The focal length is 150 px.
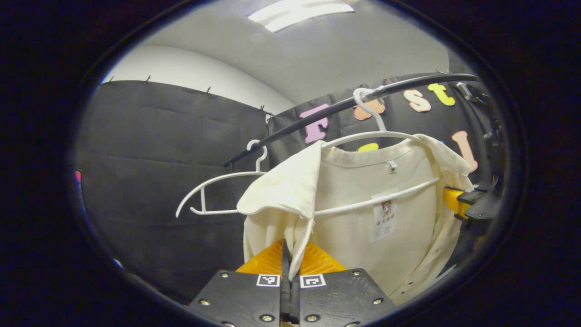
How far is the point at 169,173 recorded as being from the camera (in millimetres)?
604

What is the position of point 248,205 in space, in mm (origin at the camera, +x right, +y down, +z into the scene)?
(-40, 45, 134)

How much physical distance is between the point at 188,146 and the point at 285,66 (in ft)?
6.407

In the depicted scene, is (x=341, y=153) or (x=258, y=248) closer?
(x=258, y=248)

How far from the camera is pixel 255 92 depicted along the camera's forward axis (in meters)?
1.754

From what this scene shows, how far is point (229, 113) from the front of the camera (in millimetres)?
1094

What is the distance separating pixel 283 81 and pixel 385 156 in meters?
2.470

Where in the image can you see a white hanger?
(381, 134)

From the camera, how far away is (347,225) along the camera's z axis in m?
0.165

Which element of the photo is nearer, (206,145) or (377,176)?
(377,176)

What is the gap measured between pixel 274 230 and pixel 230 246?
84.6 centimetres

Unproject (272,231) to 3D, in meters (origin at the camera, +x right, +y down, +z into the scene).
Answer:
(-0.018, 0.080, 0.138)

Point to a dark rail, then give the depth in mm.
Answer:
(327, 111), 239 mm

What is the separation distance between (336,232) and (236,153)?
0.989m

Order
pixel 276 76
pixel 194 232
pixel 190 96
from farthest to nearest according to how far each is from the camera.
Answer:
pixel 276 76
pixel 190 96
pixel 194 232

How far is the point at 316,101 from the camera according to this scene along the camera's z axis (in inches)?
44.87

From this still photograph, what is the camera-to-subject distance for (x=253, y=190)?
0.148 metres

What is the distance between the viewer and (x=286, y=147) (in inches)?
46.35

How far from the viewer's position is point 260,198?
0.132 m

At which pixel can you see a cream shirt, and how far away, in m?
(362, 213), 0.169 m
